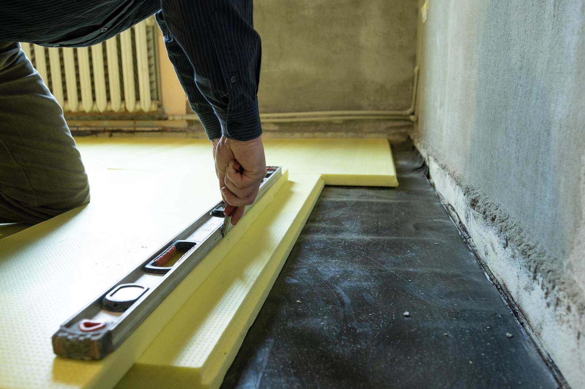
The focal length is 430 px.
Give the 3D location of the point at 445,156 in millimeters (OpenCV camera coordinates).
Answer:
(652, -163, 1833)

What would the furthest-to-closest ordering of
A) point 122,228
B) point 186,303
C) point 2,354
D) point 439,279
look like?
point 122,228 > point 439,279 > point 186,303 > point 2,354

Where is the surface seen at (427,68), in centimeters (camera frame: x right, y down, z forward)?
(81, -75, 258)

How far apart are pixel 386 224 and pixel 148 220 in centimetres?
77

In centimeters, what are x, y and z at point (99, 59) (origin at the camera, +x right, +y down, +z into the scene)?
(-156, -109, 348)

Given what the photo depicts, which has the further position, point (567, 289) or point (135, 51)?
point (135, 51)

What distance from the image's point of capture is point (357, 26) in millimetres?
3162

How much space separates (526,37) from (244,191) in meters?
0.68

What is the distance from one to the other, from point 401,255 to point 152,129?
2897 mm

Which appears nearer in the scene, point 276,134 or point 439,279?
point 439,279

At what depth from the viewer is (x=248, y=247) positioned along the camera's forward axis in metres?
1.17

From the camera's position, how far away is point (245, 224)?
1.28 metres

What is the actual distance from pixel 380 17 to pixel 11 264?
2876mm

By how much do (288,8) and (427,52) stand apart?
1.17 meters

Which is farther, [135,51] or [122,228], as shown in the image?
[135,51]

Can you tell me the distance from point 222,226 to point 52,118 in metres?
0.78

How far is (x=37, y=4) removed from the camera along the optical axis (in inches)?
39.8

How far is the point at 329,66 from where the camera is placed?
3260 mm

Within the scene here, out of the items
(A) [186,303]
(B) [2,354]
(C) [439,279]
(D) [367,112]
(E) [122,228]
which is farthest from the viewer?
(D) [367,112]

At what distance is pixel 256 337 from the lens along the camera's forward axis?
838mm

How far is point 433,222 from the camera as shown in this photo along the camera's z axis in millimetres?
1488

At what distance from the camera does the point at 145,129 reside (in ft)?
11.8

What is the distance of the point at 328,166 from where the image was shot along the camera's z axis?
2170mm
